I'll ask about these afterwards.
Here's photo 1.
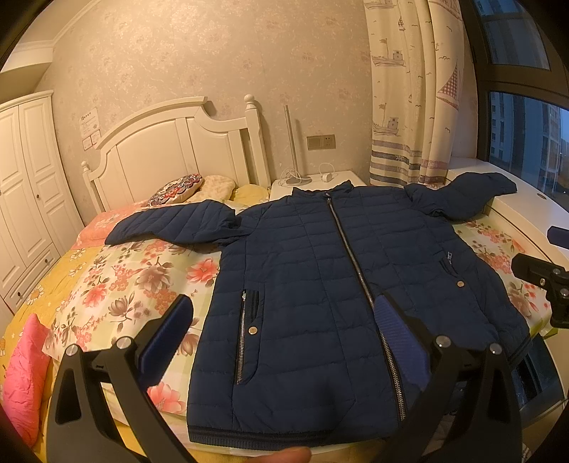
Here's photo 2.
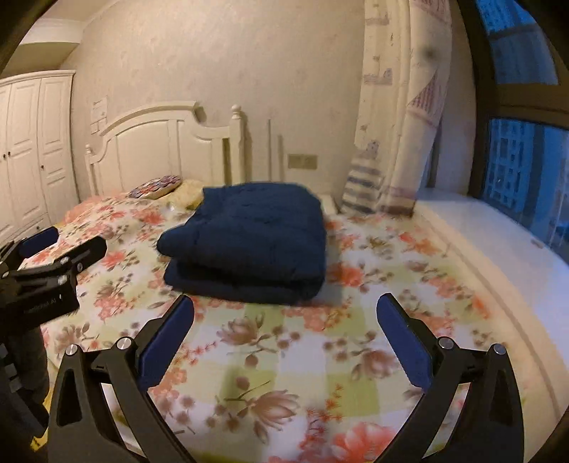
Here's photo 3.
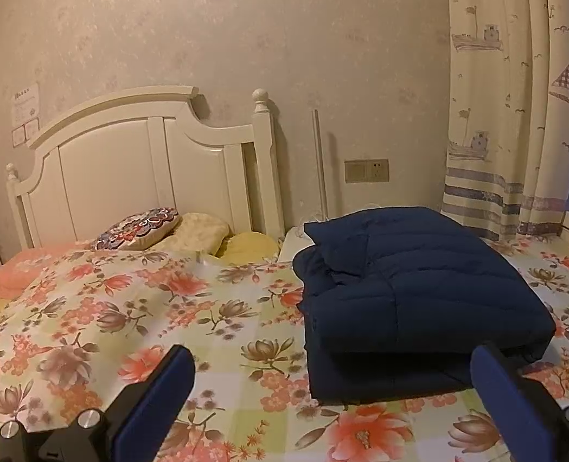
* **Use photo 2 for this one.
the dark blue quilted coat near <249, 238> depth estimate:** 299 millimetres
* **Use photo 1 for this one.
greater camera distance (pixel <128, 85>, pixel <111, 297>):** Pixel <128, 85>
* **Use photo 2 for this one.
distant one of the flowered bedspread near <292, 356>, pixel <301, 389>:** The flowered bedspread near <292, 356>
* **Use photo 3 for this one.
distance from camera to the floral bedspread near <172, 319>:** 500 millimetres
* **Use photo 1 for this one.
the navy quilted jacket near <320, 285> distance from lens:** 347 millimetres
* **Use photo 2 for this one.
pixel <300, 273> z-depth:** 286 millimetres
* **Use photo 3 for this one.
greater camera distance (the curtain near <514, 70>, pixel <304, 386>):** The curtain near <514, 70>
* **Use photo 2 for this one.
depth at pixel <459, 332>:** 235 millimetres
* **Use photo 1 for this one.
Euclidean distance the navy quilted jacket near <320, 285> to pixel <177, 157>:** 1325 millimetres
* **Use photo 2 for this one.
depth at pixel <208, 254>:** 289 millimetres
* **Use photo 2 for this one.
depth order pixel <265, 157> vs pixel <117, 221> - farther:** Pixel <265, 157>
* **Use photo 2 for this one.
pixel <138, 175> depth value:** 1350 millimetres
